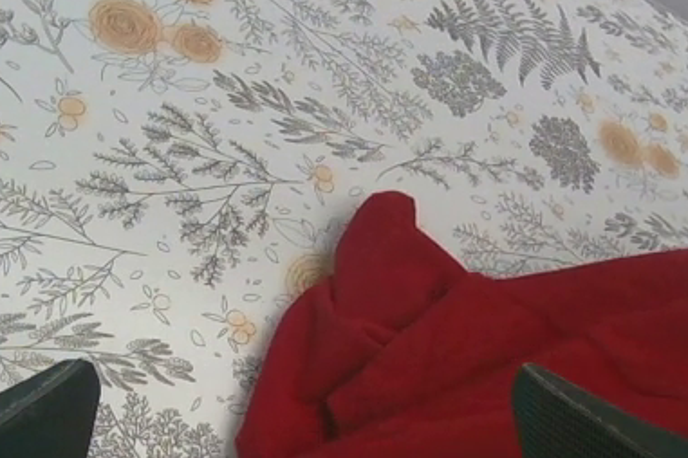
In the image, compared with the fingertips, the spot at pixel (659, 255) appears higher.
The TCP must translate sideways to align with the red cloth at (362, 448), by 0.024 m to the right.
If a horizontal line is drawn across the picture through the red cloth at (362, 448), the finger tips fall above it.
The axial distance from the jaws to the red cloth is 0.054 m.
